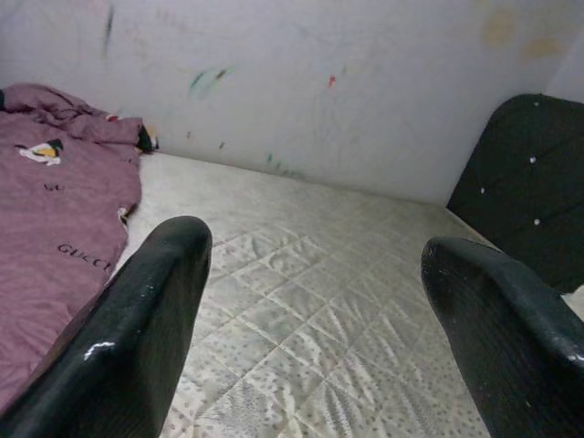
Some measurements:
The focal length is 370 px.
The spot at (x=337, y=147) is farther from the camera than the spot at (x=22, y=297) by 35.2 inches.
The spot at (x=260, y=319) is farther from the camera than the spot at (x=451, y=311) by 23.6 inches.
The spot at (x=353, y=67) is farther from the camera than the spot at (x=204, y=399) by 31.6 inches.
The range from the camera to the spot at (x=262, y=346) is 24.8 inches.
Measured point to point, the spot at (x=204, y=399) and the spot at (x=337, y=147) are 43.5 inches apart.
